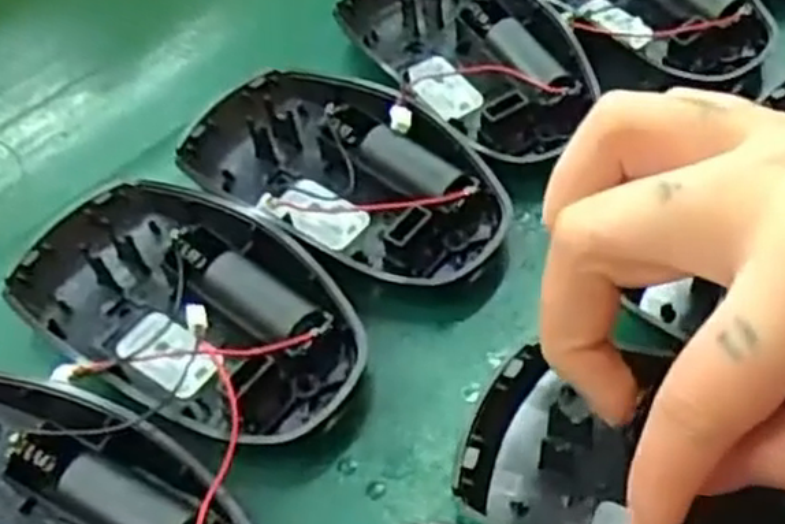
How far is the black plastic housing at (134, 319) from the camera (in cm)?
25.8
